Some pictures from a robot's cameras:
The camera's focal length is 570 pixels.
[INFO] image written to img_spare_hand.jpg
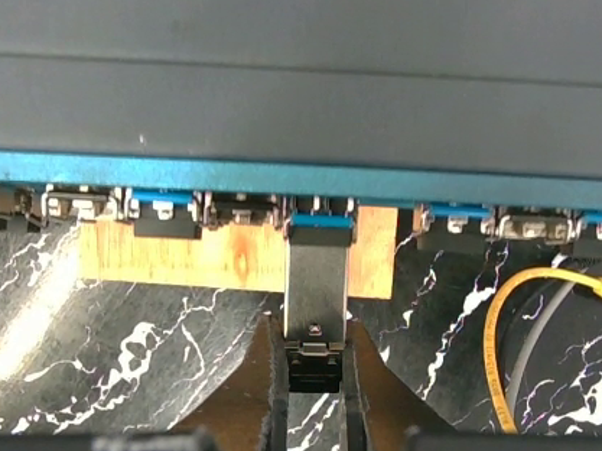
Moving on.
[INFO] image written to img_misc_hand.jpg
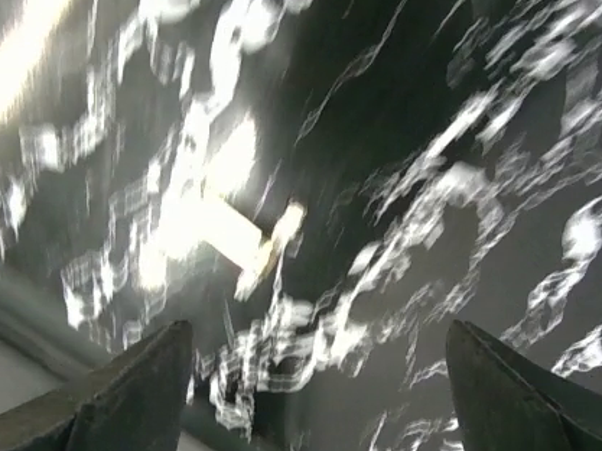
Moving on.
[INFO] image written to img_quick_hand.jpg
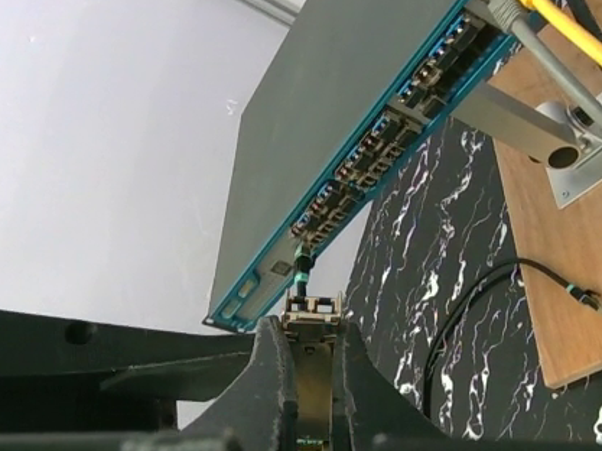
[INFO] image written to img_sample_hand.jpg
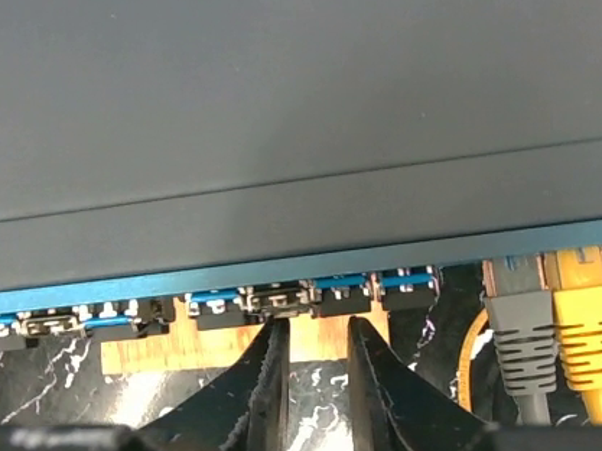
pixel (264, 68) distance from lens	12.5 centimetres
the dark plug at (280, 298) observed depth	12.7 centimetres
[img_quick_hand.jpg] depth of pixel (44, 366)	16.4 centimetres
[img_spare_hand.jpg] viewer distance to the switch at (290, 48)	9.6 centimetres
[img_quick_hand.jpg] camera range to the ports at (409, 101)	31.1 centimetres
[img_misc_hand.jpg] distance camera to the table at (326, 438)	36.5 centimetres
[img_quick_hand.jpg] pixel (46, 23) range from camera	84.9 centimetres
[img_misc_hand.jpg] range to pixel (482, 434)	11.2 centimetres
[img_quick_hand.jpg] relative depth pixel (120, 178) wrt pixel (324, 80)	45.0 centimetres
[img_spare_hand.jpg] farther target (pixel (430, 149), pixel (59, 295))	Pixel (59, 295)
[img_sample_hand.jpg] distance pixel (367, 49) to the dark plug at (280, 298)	5.7 centimetres
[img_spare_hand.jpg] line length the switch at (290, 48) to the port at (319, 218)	3.0 centimetres
